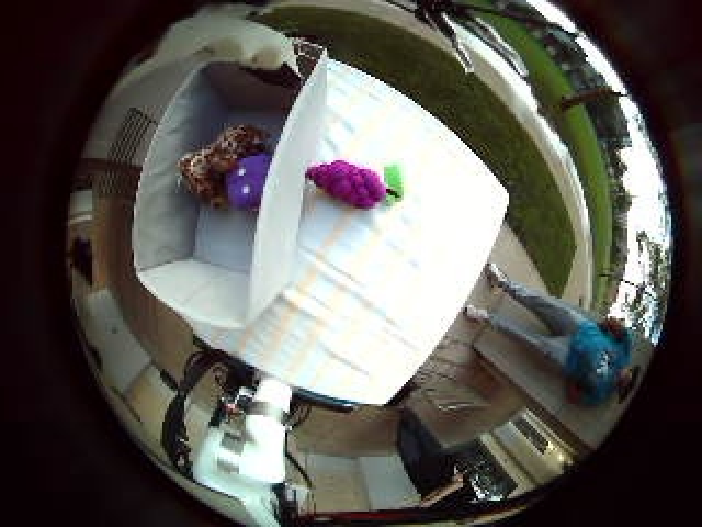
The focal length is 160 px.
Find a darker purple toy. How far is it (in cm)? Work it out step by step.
Position in the image: (356, 185)
Edges: (319, 167), (382, 198)
Span in pixels = √((382 − 319)² + (198 − 167)²) = 70 px
Real span ≈ 10.9 cm
Depth = focal length × real span ÷ span in pixels = 160 × 10.9 ÷ 70 = 24.9 cm
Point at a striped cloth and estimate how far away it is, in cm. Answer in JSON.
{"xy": [387, 275], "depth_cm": 31.9}
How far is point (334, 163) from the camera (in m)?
0.233
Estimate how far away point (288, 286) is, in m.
0.286
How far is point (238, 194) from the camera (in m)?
0.184
